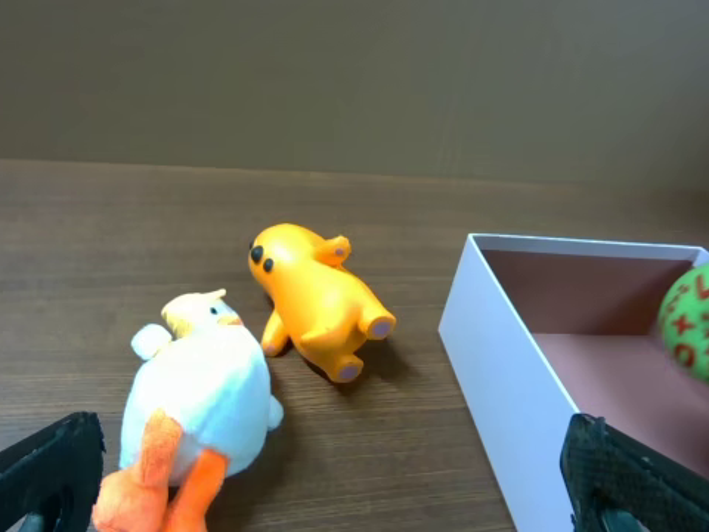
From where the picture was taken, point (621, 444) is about seventy-nine millimetres away.
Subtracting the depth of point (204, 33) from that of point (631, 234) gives ninety-five millimetres.
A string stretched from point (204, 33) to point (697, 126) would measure six hundred seventy-seven millimetres.
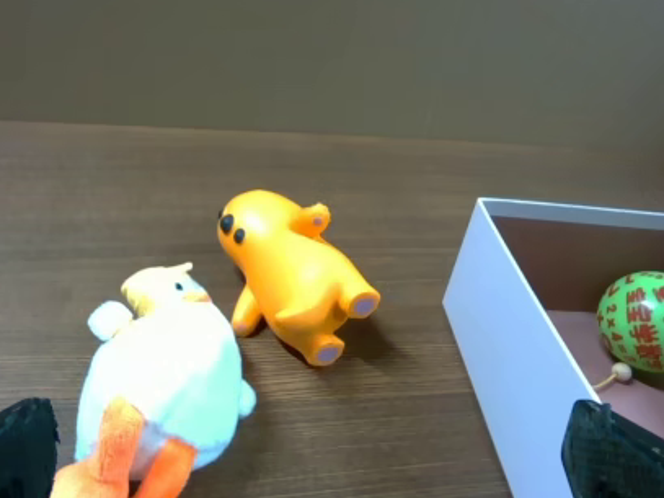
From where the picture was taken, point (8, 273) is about three hundred sixty-one millimetres away.
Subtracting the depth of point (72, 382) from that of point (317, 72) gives two hundred eighty-seven millimetres.
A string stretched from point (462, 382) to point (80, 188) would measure three hundred fifty-seven millimetres.
